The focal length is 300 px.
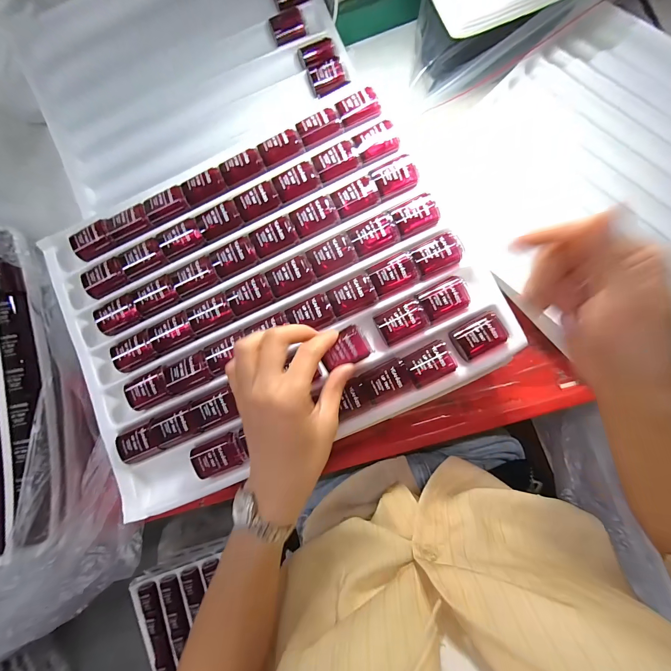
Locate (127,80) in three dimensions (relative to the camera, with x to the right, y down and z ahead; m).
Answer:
(-0.275, -0.336, 0.401)

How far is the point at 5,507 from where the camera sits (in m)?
0.327

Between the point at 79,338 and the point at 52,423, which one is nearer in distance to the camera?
the point at 79,338

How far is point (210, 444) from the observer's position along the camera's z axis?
11.04 inches

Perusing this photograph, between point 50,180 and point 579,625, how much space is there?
2.695 feet

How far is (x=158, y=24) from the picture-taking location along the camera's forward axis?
15.28 inches

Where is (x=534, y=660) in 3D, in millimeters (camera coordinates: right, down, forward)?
(106, 173, 162)

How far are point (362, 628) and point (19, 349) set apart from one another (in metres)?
0.464

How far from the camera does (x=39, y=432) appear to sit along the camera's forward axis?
14.11 inches

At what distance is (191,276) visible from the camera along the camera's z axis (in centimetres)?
29.5

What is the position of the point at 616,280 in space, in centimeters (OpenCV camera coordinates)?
(15.4, -3.0, 16.7)

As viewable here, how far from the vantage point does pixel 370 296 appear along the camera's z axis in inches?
10.85

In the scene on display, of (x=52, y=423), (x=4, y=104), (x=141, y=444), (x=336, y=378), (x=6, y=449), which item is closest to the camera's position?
(x=336, y=378)

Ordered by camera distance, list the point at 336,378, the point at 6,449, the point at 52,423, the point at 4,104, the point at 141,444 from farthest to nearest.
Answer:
the point at 4,104
the point at 52,423
the point at 6,449
the point at 141,444
the point at 336,378

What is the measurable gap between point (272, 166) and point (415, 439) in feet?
1.126

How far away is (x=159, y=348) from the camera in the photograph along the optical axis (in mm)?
297

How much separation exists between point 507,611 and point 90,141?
0.645 meters

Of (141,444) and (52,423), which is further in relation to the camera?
(52,423)

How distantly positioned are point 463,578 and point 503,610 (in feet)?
0.084

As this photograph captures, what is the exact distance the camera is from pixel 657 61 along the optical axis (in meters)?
0.333

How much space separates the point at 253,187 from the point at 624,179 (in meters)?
0.400

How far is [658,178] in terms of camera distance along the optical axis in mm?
327

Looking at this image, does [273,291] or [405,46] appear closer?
[273,291]
